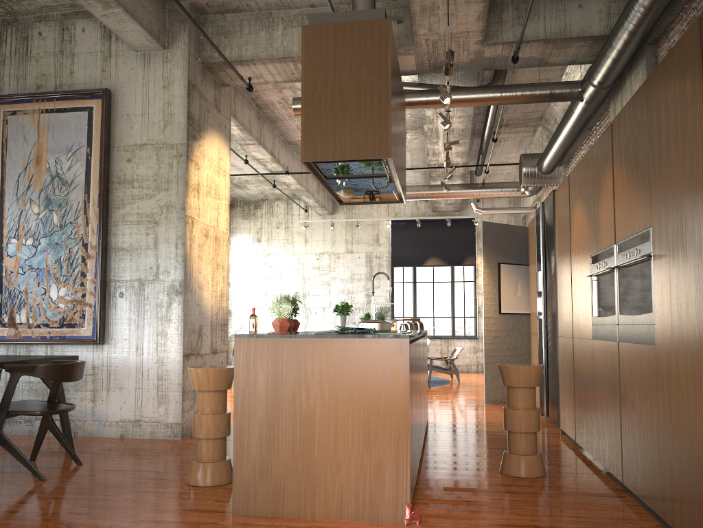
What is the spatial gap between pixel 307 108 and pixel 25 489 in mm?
3778

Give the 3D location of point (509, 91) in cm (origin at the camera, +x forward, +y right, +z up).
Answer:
(793, 205, 250)

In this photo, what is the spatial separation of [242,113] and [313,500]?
25.2 ft

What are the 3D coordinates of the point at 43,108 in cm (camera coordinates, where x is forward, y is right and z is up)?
(758, -384, 217)

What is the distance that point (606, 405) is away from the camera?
5289 mm

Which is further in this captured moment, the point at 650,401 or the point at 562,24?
the point at 562,24

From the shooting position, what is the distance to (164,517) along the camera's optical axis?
421cm

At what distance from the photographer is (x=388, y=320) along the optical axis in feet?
59.0

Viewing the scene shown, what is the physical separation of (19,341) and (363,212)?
12.1 metres

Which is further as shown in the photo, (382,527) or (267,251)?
(267,251)

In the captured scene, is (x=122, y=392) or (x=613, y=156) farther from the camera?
(x=122, y=392)

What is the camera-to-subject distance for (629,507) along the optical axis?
4429 mm

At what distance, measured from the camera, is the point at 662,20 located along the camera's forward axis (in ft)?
19.9

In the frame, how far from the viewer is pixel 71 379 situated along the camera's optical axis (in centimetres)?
550

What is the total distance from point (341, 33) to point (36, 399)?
5.77 meters

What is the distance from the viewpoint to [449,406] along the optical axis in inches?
393

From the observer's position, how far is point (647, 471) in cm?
422

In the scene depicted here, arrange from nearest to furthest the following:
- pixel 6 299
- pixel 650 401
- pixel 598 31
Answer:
pixel 650 401, pixel 598 31, pixel 6 299

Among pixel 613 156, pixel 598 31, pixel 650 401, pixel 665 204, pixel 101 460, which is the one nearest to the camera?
pixel 665 204

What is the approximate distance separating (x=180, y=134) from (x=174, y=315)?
85.8 inches

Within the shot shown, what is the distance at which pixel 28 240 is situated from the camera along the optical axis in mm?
7493

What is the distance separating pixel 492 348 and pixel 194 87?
6.33 metres

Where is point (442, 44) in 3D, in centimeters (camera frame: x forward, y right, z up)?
(725, 108, 285)
